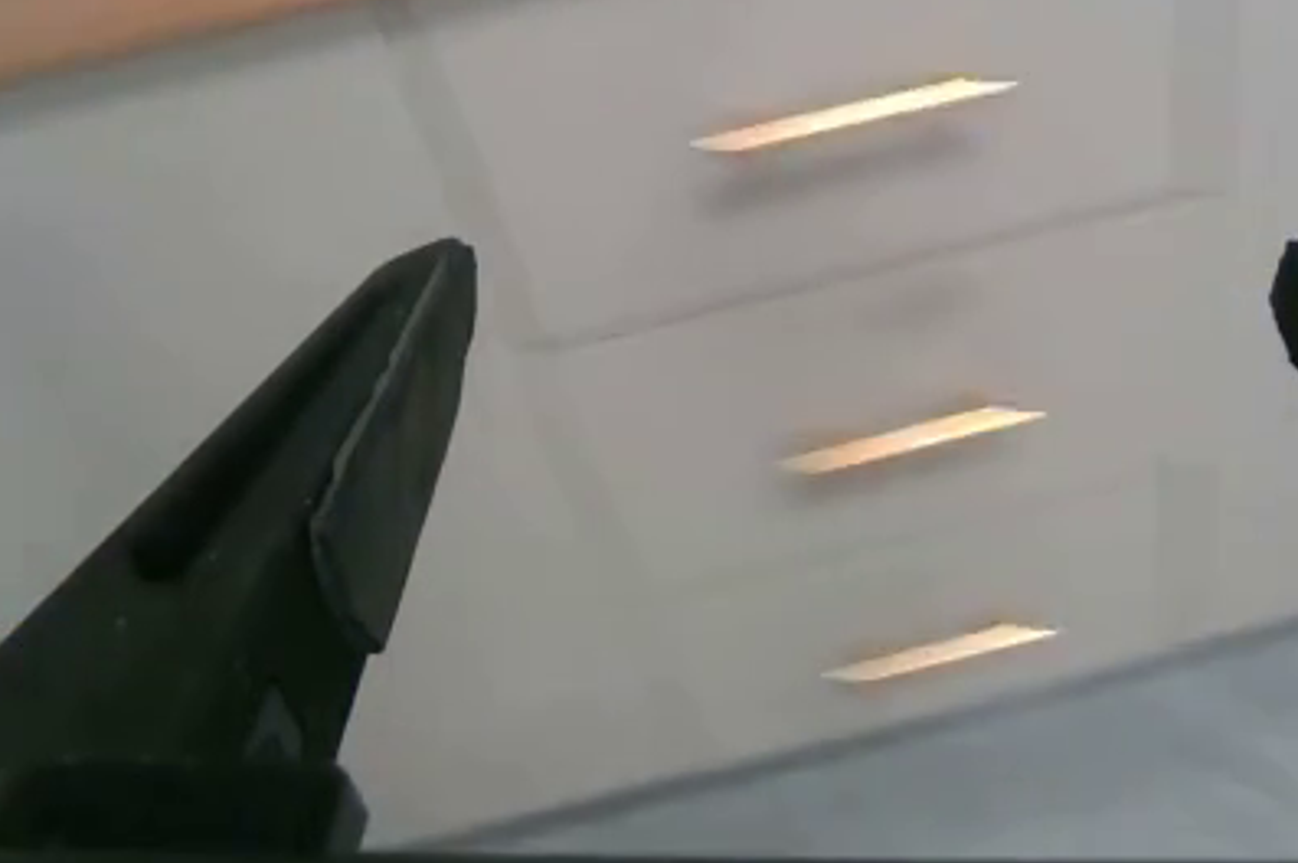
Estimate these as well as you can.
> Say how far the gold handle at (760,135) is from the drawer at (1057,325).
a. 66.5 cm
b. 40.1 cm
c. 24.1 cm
c. 24.1 cm
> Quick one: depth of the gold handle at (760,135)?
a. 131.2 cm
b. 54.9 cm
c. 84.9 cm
b. 54.9 cm
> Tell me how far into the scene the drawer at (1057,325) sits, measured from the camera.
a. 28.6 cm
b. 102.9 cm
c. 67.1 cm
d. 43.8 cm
c. 67.1 cm
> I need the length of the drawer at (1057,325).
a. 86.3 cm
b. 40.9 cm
b. 40.9 cm
